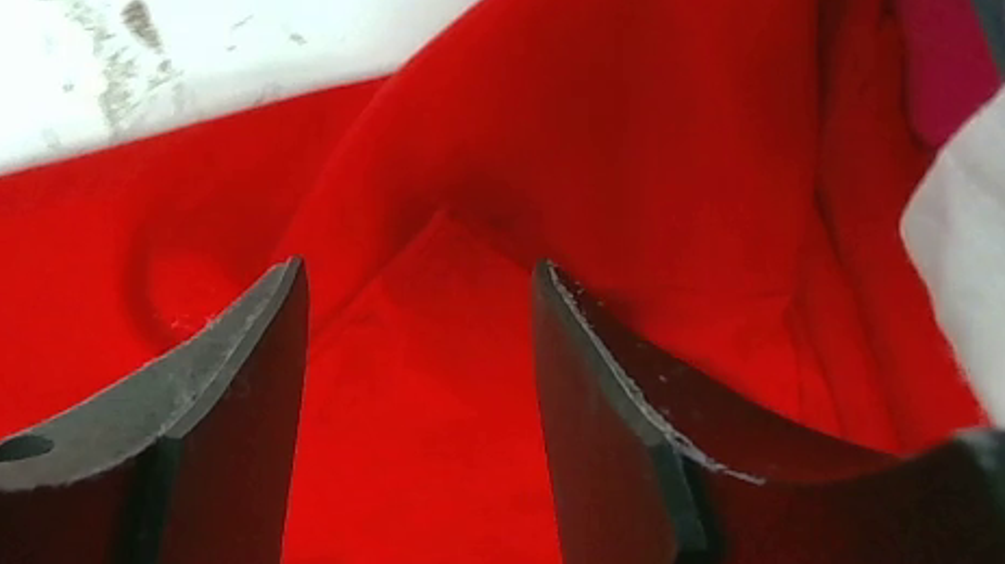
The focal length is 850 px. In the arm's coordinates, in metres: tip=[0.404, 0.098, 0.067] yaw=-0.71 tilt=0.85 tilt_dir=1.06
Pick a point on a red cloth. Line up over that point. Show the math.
Red cloth: pixel (665, 113)
Where the gripper would land: (445, 266)
Offset right in the picture ≈ 0.042 m
Offset up in the picture ≈ 0.031 m
Picture right, in the arm's axes = (cos(yaw), sin(yaw)) = (cos(-0.71), sin(-0.71)) = (0.758, -0.652)
Picture up, in the arm's axes = (-sin(yaw), cos(yaw)) = (0.652, 0.758)
Move = offset right × picture right + offset up × picture up = 0.042 × (0.758, -0.652) + 0.031 × (0.652, 0.758) = (0.052, -0.004) m
New position = tip + move = (0.404, 0.098) + (0.052, -0.004) = (0.456, 0.094) m
Length of the move = √(0.052² + (-0.004)²) = 0.052 m
Lined up already (within 0.02 m)? 0.052 ≥ 0.02, so no
